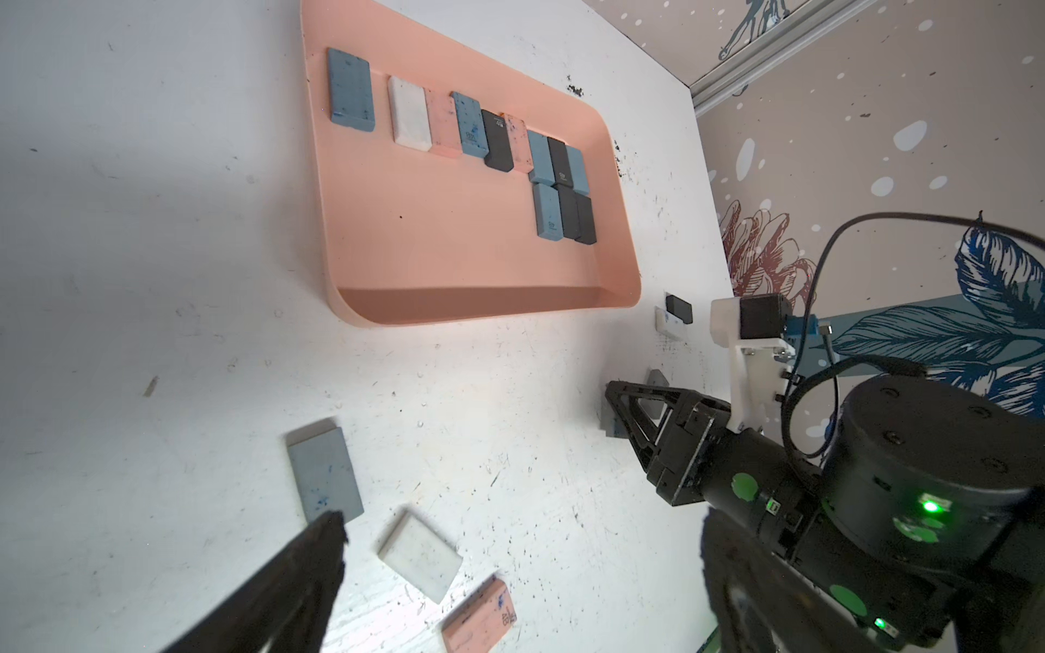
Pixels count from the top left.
Operator: Would a depth camera at this viewpoint give the black eraser at (498, 157) a lesser depth reading than the off-white eraser at (422, 559)?
Robot: no
Operator: Turned upside down by a half turn, would the image show the grey-blue eraser at (350, 69) in its left half?
Robot: no
Operator: If air were blown at the grey-blue eraser at (350, 69) from the outside inward toward the photo's middle, which way would the grey-blue eraser at (350, 69) be pushed, right or left?
Robot: right
